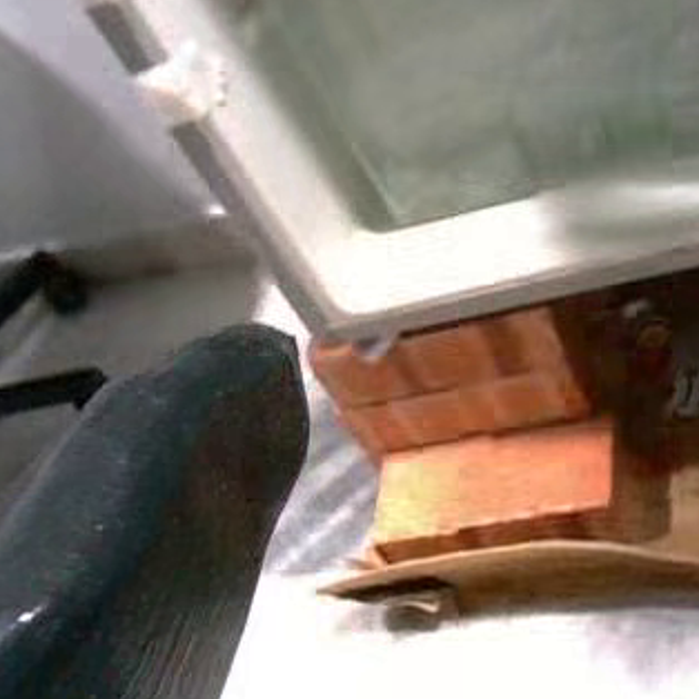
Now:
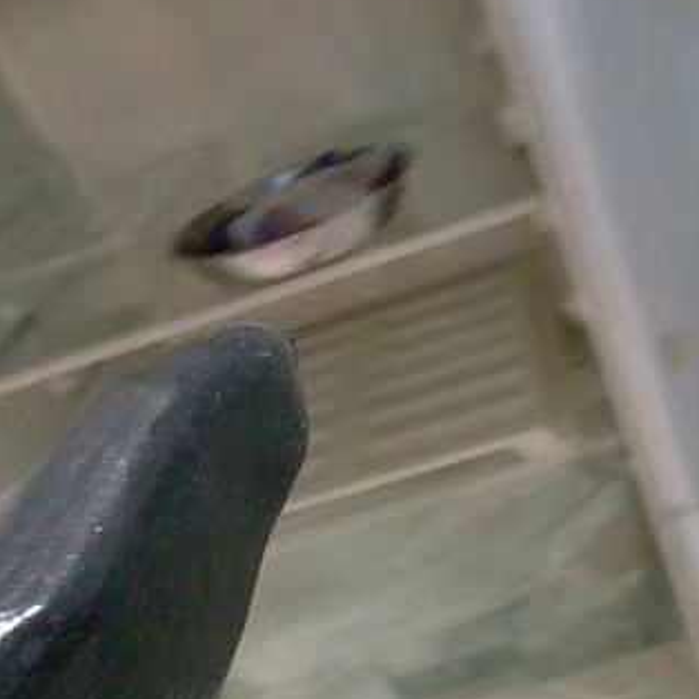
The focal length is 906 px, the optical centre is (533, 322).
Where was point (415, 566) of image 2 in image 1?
out of view
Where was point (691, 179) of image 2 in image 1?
out of view
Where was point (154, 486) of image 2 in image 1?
on the gripper
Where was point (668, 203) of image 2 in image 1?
out of view
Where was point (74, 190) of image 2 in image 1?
out of view
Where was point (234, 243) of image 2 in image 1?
out of view
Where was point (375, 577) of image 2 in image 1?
out of view
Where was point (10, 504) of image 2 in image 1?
on the gripper
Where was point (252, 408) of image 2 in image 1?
on the gripper
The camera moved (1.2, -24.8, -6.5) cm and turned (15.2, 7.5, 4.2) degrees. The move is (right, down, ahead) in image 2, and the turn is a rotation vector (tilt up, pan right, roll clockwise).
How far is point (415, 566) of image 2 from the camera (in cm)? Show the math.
In image 1: out of view, so can't triangulate
Estimated depth ≈ 68.1 cm
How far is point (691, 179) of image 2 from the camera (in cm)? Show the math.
In image 1: out of view, so can't triangulate
Estimated depth ≈ 32.3 cm
